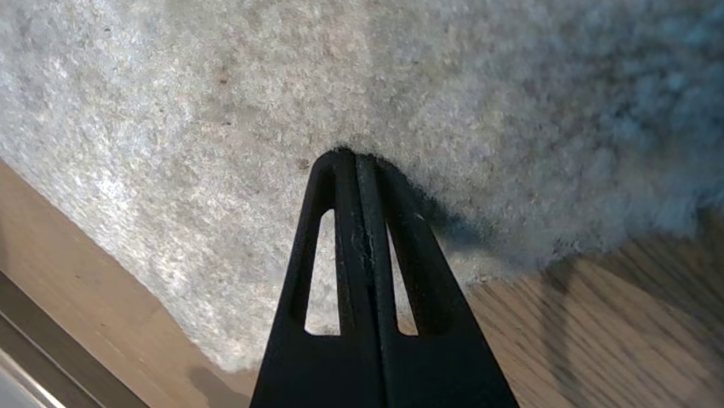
the surface at 209,243 camera depth (centimeters): 19.7
est. distance the surface at 187,139 to the surface at 119,220 (centimeters): 8.1
Euclidean the surface at 209,243–the surface at 262,129 (centimeters): 7.0
est. distance the surface at 29,368 to the surface at 46,359 (centimeters): 2.1
camera-to-surface at 124,131 distance (centimeters): 17.7
